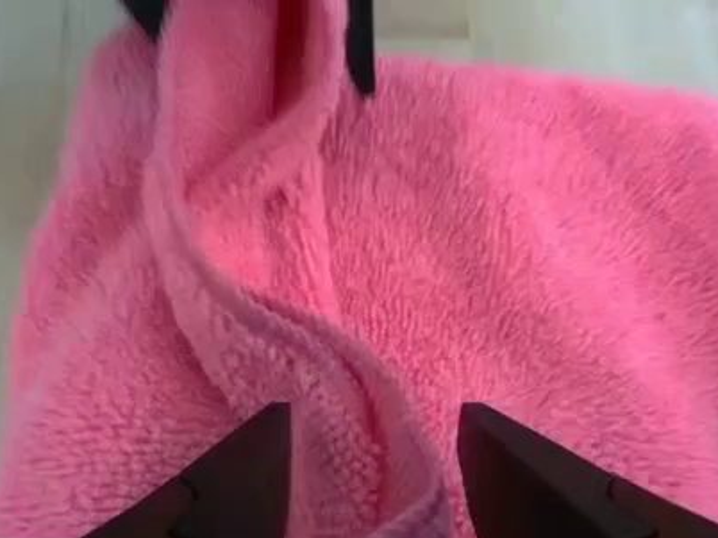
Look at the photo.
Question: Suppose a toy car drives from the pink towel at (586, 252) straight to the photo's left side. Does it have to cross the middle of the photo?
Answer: Yes.

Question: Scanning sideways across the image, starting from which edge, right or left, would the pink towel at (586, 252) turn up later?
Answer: Left.

